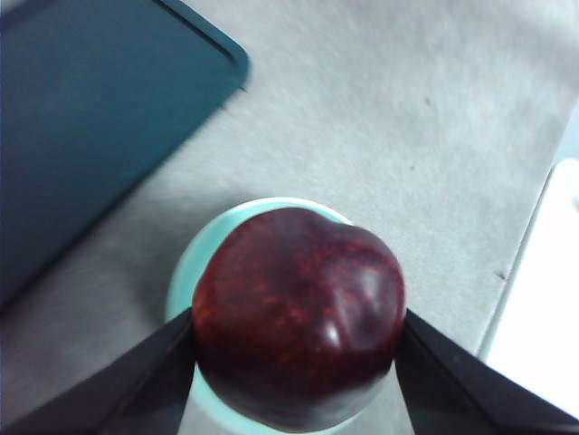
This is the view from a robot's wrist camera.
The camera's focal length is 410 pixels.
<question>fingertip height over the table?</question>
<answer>about 0.144 meters</answer>
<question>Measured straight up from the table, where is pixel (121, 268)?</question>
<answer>about 0.000 meters</answer>
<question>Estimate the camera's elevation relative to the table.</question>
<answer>about 0.266 meters</answer>
